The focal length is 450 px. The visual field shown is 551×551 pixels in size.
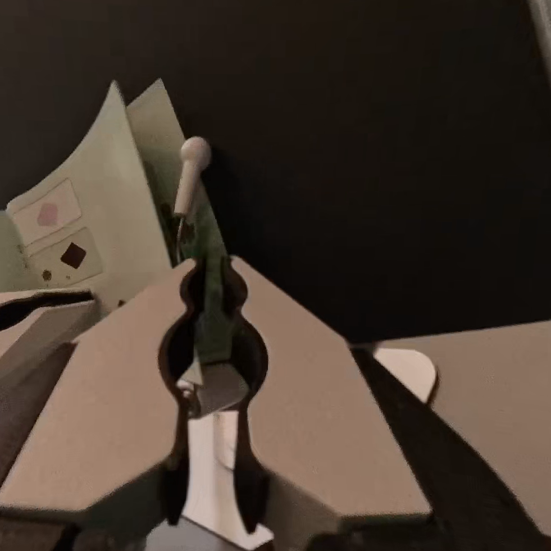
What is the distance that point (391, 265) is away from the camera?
0.128 m

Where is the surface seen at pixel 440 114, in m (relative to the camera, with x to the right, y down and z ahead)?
(0.037, -0.037, 0.113)

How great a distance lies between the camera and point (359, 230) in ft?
0.424

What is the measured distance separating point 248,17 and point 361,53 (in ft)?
0.112

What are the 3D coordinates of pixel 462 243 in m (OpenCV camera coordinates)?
(0.044, -0.007, 0.118)

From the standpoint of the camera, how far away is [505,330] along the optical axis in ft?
1.034

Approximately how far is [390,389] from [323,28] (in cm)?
9.0

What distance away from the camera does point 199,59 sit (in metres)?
0.138

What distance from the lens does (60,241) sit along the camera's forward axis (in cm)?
20.0

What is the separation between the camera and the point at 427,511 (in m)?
0.066

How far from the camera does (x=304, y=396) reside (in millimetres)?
83

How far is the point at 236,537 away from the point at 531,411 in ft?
0.604

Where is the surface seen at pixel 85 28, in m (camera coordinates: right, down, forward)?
(-0.068, -0.087, 0.157)

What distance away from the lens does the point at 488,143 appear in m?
0.111

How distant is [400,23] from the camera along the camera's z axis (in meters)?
0.112
